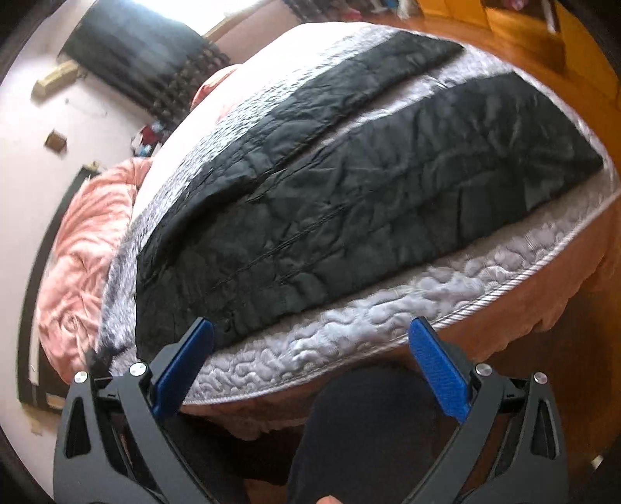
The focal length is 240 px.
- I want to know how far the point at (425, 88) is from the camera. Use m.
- 0.312 metres
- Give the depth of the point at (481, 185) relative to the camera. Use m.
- 0.219 metres
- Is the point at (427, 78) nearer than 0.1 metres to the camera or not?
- no
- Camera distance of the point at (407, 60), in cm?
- 34.4 centimetres
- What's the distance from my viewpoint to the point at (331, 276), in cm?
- 28.5 centimetres
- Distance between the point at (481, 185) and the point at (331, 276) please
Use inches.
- 8.5 inches
